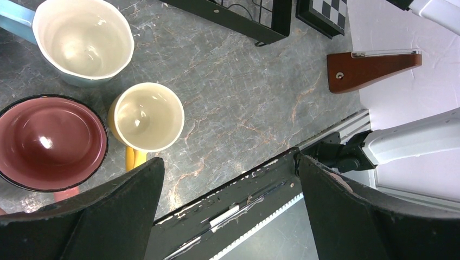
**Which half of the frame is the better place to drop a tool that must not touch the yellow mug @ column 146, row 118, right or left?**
Right

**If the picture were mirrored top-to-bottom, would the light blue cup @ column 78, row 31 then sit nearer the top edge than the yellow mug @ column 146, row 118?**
No

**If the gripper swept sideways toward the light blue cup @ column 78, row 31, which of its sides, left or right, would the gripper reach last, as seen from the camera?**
Left

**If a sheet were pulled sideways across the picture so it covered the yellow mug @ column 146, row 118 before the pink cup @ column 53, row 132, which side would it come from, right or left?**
Right

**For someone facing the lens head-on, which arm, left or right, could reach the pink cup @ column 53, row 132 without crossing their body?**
Right

